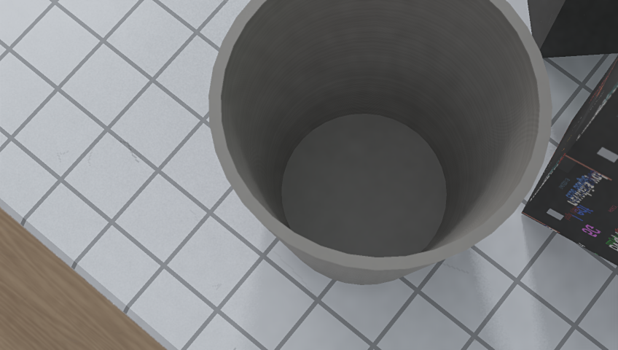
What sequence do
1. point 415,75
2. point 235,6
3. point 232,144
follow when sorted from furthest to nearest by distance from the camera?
point 235,6, point 415,75, point 232,144

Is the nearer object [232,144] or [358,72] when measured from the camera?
[232,144]

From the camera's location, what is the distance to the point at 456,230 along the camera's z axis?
0.294 meters

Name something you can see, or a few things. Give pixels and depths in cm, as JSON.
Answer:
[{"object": "cup", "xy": [380, 127], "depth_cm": 34.4}]

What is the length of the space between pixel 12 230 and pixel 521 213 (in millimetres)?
962

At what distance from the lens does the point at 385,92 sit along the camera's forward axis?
13.02 inches

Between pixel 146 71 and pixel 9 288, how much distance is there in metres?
0.900

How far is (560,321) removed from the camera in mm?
330

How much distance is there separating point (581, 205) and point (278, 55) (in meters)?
0.097

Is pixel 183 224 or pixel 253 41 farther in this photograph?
pixel 183 224

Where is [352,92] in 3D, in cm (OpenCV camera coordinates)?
(1.3, -2.6, 33.2)

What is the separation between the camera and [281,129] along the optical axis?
0.322 metres

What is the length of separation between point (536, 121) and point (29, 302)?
3.317ft

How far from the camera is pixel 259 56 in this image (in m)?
0.282

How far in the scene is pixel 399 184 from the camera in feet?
1.110

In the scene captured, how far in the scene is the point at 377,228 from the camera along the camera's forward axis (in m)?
0.334

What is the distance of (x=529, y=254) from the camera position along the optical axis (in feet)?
1.103

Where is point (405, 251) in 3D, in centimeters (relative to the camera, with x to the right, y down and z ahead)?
(3.0, 2.4, 33.2)
